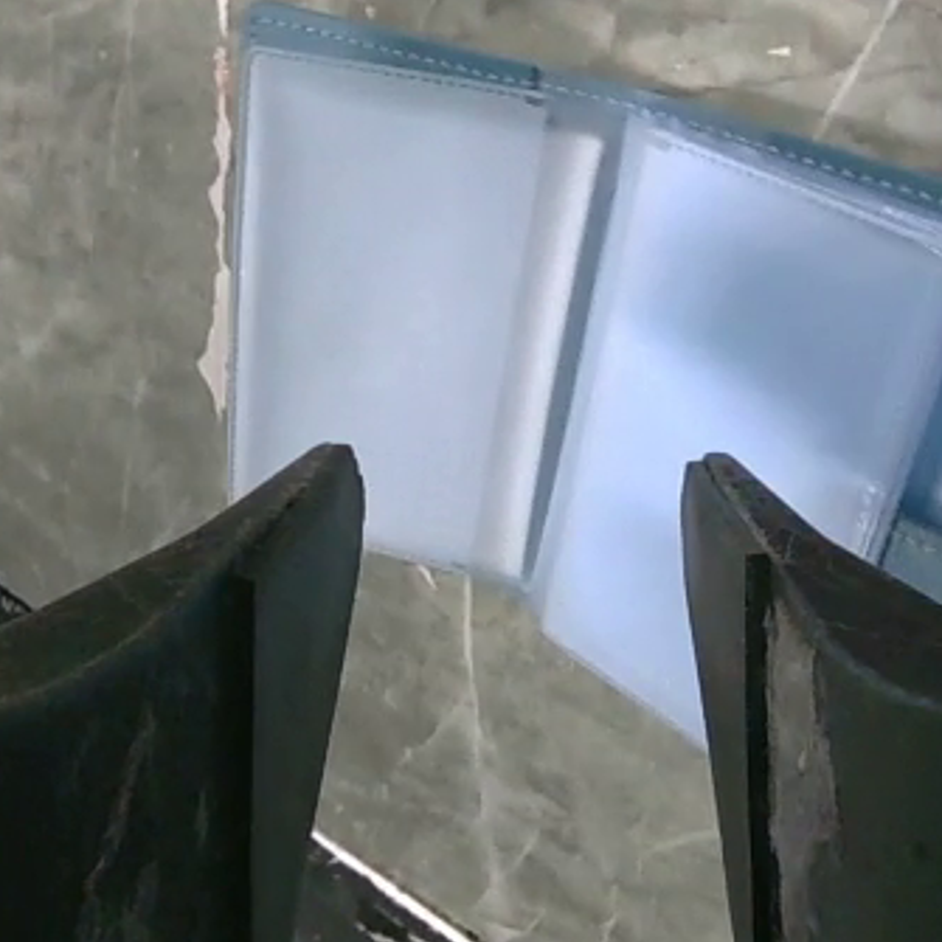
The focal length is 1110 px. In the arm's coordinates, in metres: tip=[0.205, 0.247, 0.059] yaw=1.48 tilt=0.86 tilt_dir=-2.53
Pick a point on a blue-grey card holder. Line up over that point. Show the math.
Blue-grey card holder: at (527, 282)
Going straight down, the gripper lands at: (674, 398)
Offset right in the image ~ -0.031 m
Offset up in the image ~ 0.013 m
Image right, in the arm's axes = (cos(yaw), sin(yaw)) = (cos(1.48), sin(1.48)) = (0.091, 0.996)
Image up, in the arm's axes = (-sin(yaw), cos(yaw)) = (-0.996, 0.091)
Move = offset right * image right + offset up * image up = -0.031 * (0.091, 0.996) + 0.013 * (-0.996, 0.091) = (-0.016, -0.030) m
Goal = tip + move = (0.205, 0.247) + (-0.016, -0.030) = (0.189, 0.217) m
Distance to move = sqrt((-0.016)**2 + (-0.030)**2) = 0.034 m
Already lined up (within 0.02 m)? 0.034 >= 0.02, so no
